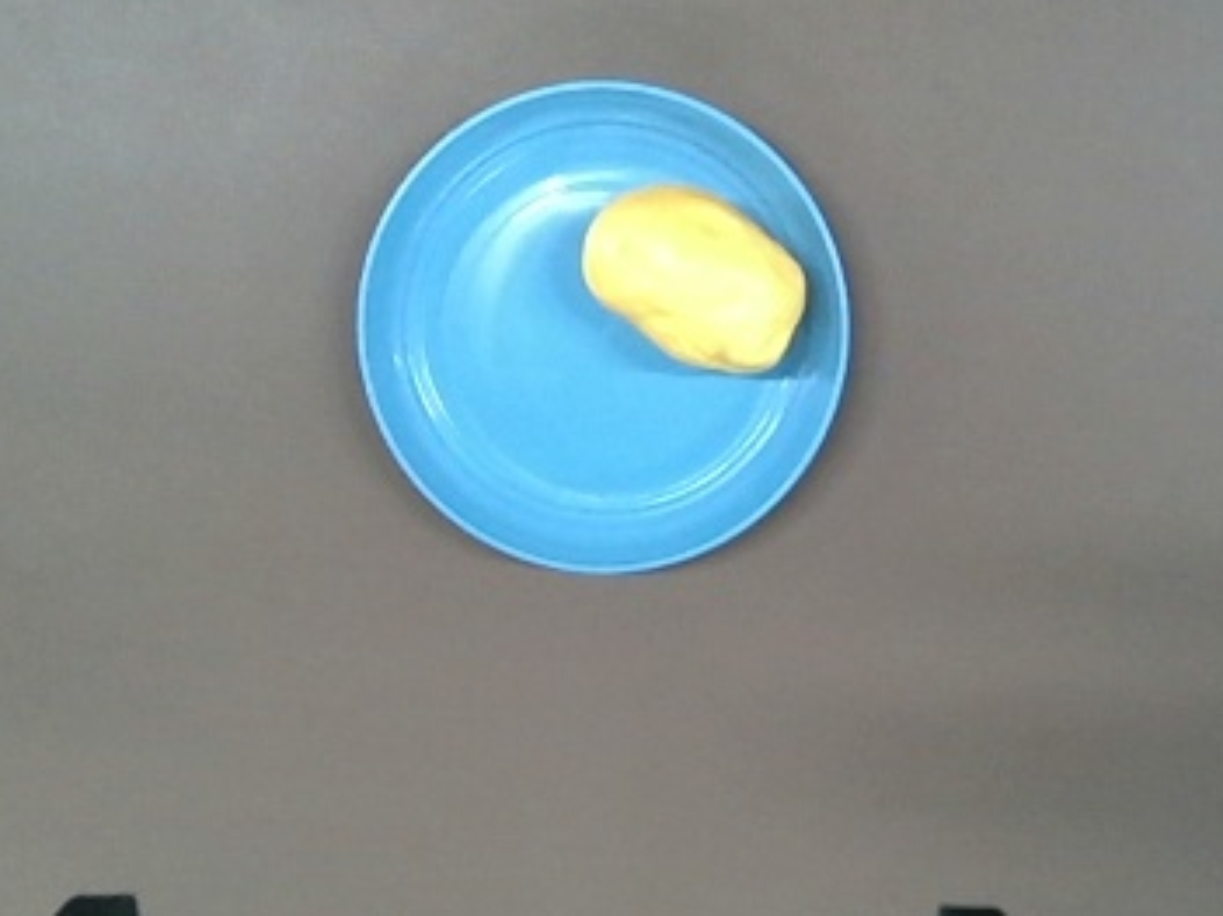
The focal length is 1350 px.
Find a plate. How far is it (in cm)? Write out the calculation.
Position in the image: (587, 454)
Edge pixels: (604, 81), (604, 572)
Apparent size = 572 - 81 = 491 px
Real size ≈ 20.1 cm
Depth = focal length × real size / apparent size = 1350 × 20.1 / 491 = 55.3 cm
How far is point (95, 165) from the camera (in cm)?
57.5
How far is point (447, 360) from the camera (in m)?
0.566
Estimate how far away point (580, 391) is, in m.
0.568
